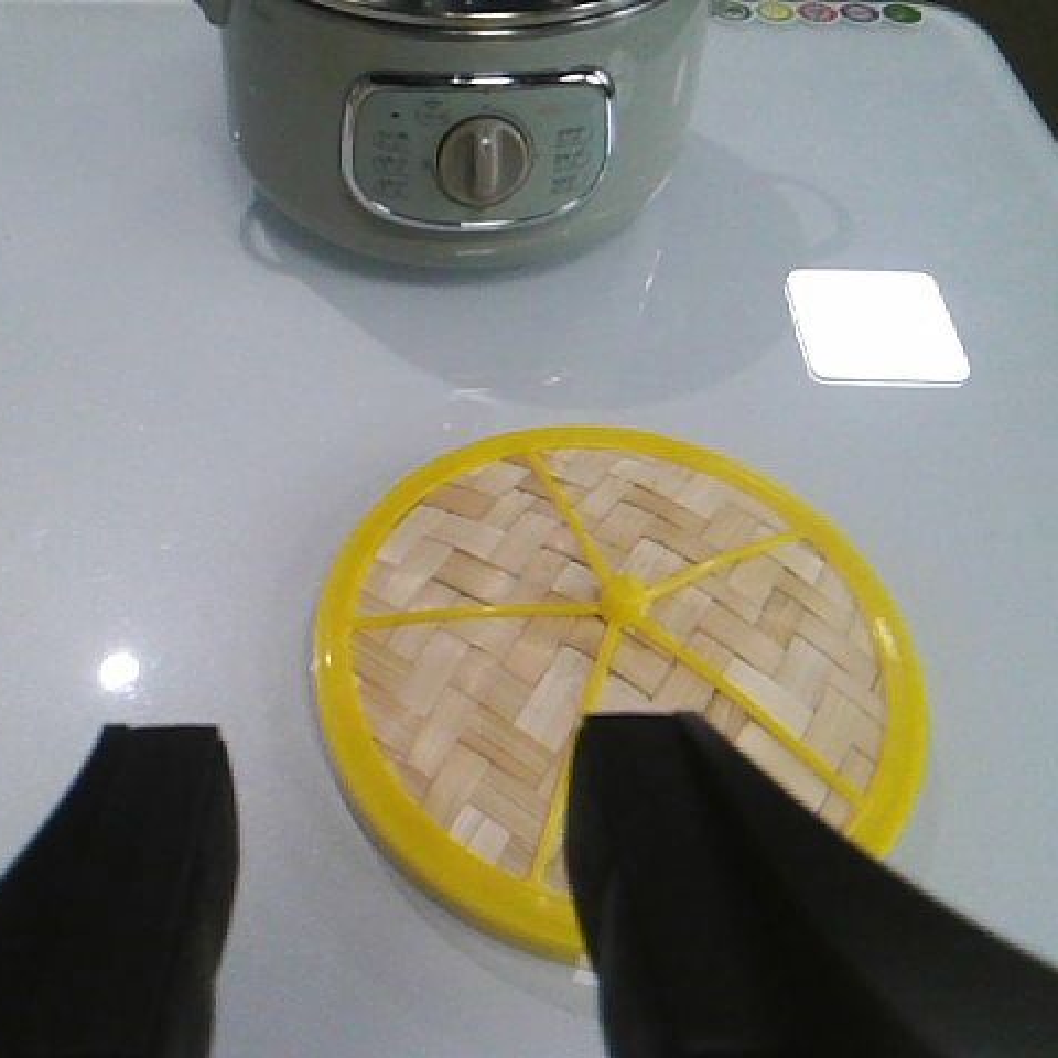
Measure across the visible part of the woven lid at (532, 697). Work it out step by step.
Physical size ≈ 22.3 cm
Edge pixels: (337, 766), (876, 578)
Apparent size = √((876 - 337)² + (766 - 578)²) = 571 px
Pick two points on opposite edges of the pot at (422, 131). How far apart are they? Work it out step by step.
Physical size ≈ 22.7 cm
Edge pixels: (232, 133), (682, 133)
Apparent size = 682 - 232 = 450 px
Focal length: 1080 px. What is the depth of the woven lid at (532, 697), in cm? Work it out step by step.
Depth = focal length × physical size / apparent size = 1080 × 22.3 / 571 = 42.2 cm
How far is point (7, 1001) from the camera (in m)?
0.07
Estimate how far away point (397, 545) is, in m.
0.43
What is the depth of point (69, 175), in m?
0.63
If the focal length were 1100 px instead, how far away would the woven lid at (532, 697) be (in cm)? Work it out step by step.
Depth = focal length × physical size / apparent size = 1100 × 22.3 / 571 = 43.0 cm
